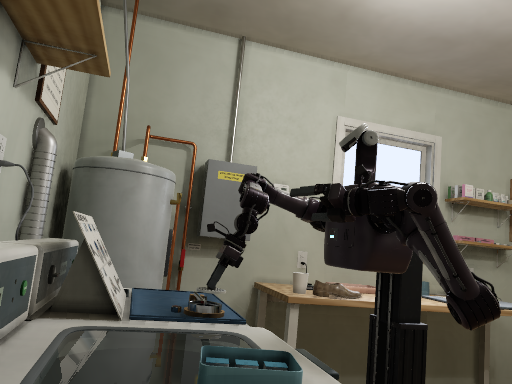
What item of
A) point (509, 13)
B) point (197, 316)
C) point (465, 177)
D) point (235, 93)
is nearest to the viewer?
point (197, 316)

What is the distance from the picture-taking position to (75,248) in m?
1.511

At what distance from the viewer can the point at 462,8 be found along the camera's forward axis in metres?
2.207

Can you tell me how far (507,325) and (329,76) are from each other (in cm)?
242.2

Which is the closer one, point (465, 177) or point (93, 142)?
point (93, 142)

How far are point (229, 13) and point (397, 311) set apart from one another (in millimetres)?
2007

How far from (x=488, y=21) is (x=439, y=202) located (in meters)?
1.343

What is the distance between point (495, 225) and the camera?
3252mm

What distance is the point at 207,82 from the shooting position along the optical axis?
2677mm

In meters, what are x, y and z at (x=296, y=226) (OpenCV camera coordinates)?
(0.279, 0.238, 2.759)

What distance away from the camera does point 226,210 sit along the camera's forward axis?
249.0cm

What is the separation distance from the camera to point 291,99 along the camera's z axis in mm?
2842

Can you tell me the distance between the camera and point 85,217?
46.91 inches

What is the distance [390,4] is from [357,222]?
1.580m

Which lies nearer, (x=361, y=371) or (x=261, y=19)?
(x=261, y=19)

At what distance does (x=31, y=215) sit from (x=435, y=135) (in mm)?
2873

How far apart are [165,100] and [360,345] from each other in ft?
7.017

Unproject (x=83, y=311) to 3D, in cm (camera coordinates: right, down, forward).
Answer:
(-45.6, 31.6, 105.9)

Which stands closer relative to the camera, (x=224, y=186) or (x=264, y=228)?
(x=224, y=186)

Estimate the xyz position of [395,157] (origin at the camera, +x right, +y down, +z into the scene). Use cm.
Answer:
(109.2, -27.0, 313.1)

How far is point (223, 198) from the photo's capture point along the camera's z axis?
2492 millimetres

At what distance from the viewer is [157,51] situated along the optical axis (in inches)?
102.42

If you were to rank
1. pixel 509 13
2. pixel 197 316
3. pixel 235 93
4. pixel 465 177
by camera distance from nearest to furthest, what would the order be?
pixel 197 316, pixel 509 13, pixel 235 93, pixel 465 177
